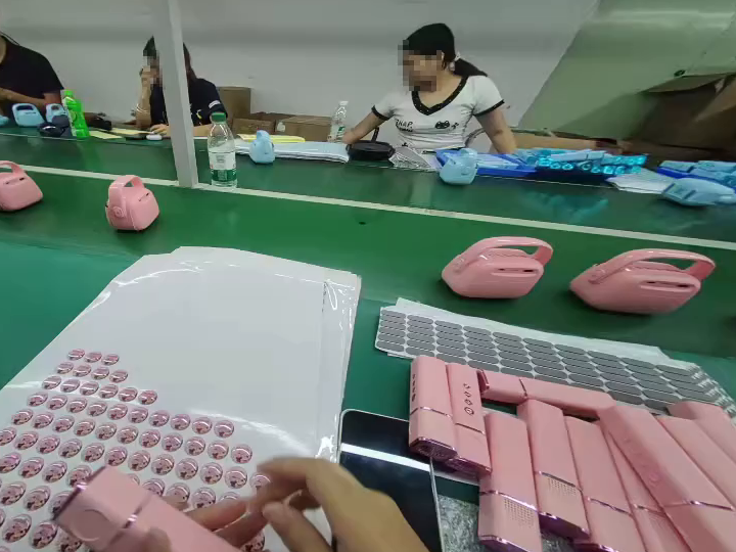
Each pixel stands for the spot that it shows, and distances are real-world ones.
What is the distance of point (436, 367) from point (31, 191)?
2.831 ft

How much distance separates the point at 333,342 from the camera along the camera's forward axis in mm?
384

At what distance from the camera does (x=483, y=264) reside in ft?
1.657

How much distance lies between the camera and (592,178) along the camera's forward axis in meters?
1.352

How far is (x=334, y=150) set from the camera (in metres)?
1.135

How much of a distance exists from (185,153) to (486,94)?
126.4cm

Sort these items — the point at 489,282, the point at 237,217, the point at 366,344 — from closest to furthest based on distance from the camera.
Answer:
the point at 366,344, the point at 489,282, the point at 237,217

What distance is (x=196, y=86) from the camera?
1.153 meters

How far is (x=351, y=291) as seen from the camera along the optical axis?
0.481 metres

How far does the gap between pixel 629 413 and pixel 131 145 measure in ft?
5.092

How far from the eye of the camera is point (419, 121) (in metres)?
1.440

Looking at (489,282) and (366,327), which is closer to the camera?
(366,327)

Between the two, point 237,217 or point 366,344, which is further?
point 237,217

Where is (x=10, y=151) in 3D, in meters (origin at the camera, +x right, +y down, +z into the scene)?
(-1.691, -0.810, 1.049)

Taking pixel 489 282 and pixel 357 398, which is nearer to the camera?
pixel 357 398

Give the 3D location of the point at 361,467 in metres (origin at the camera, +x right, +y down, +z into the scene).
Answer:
(-0.008, 0.210, 0.285)

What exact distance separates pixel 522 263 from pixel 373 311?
0.222 meters

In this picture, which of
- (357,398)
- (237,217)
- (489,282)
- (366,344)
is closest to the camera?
(357,398)

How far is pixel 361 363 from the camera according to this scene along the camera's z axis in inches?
15.33

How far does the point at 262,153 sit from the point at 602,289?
0.883m

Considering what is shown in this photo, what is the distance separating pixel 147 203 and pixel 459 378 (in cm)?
59.5

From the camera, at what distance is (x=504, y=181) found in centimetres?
127.9

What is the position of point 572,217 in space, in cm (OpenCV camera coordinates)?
(59.9, -24.7, 123.9)
